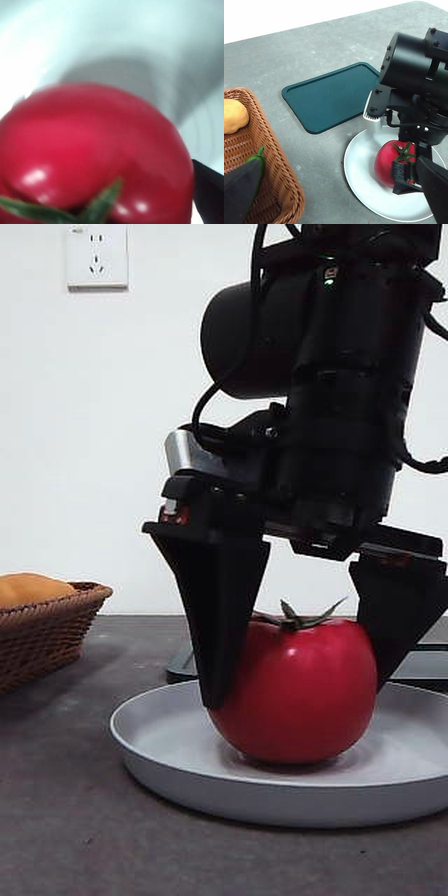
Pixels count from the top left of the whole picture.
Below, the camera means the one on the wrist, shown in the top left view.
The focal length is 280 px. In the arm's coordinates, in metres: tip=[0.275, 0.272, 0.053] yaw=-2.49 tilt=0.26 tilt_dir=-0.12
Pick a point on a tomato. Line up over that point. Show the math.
Tomato: pixel (80, 140)
Going straight down, the gripper lands at: (87, 169)
Gap right in the picture ≈ 0.004 m
Gap up in the picture ≈ 0.027 m
Picture right, in the arm's axes = (cos(yaw), sin(yaw)) = (cos(-2.49), sin(-2.49)) = (-0.795, -0.606)
Picture up, in the arm's axes = (-sin(yaw), cos(yaw)) = (0.606, -0.795)
Move = gap right × picture right + gap up × picture up = 0.004 × (-0.795, -0.606) + 0.027 × (0.606, -0.795) = (0.013, -0.024) m
Goal = tip + move = (0.275, 0.272) + (0.013, -0.024) = (0.288, 0.248) m
Length of the move = √(0.013² + (-0.024)²) = 0.027 m
Already lined up (within 0.02 m)? 0.027 ≥ 0.02, so no
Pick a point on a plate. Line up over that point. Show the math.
Plate: pixel (86, 16)
Going straight down, the gripper lands at: (87, 169)
Gap right in the picture ≈ -0.005 m
Gap up in the picture ≈ 0.068 m
Picture right, in the arm's axes = (cos(yaw), sin(yaw)) = (cos(-2.49), sin(-2.49)) = (-0.795, -0.606)
Picture up, in the arm's axes = (-sin(yaw), cos(yaw)) = (0.606, -0.795)
Move = gap right × picture right + gap up × picture up = -0.005 × (-0.795, -0.606) + 0.068 × (0.606, -0.795) = (0.045, -0.051) m
Goal = tip + move = (0.275, 0.272) + (0.045, -0.051) = (0.320, 0.221) m
Length of the move = √(0.045² + (-0.051)²) = 0.068 m
Already lined up (within 0.02 m)? 0.068 ≥ 0.02, so no
